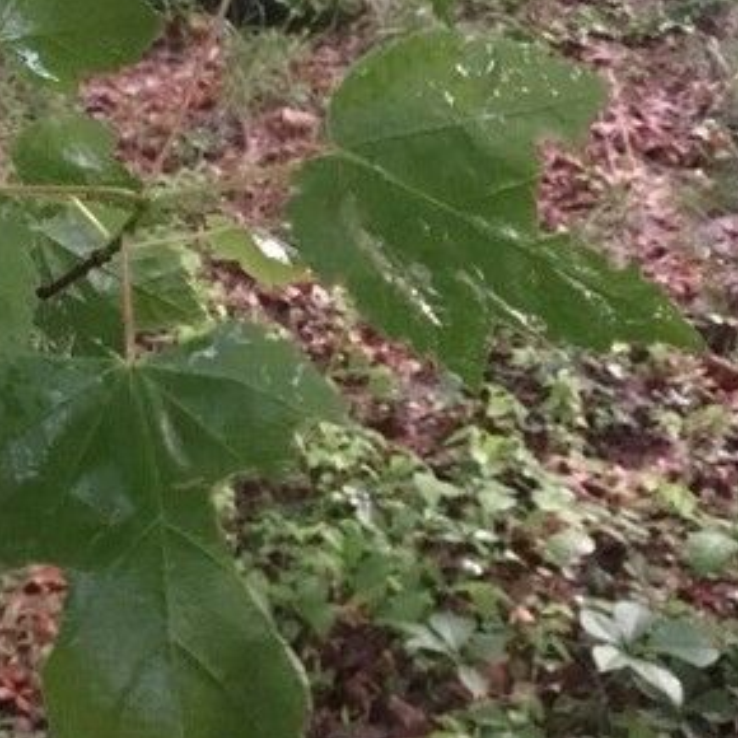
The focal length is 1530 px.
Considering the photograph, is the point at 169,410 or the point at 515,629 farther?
the point at 515,629

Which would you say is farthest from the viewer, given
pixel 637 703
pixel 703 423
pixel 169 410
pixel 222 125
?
pixel 222 125

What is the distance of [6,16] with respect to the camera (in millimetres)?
895

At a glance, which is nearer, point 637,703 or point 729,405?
point 637,703

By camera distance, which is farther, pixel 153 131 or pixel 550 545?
pixel 153 131

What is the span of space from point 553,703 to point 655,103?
96.8 inches

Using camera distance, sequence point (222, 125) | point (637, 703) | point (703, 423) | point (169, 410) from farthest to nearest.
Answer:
point (222, 125)
point (703, 423)
point (637, 703)
point (169, 410)

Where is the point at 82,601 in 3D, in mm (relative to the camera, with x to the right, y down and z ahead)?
(-126, 102, 669)

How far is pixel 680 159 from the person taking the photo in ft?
14.8

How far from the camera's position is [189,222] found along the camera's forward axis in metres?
3.41

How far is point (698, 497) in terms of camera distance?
337 cm

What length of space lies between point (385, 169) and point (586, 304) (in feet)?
0.38

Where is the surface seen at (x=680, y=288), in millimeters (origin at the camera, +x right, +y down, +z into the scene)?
(789, -205, 3958)

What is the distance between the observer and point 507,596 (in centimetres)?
298

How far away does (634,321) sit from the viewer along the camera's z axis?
725 millimetres

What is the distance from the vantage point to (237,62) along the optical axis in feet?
14.4

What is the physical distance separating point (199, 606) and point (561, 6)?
4.67 m

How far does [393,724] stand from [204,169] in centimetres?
179

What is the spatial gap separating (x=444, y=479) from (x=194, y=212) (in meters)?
0.78

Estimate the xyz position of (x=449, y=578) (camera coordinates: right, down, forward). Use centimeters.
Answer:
(15, 41, 302)

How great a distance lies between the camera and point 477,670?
9.05 feet

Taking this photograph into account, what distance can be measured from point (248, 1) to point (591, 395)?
1.85 meters

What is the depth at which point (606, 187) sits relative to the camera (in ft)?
13.9
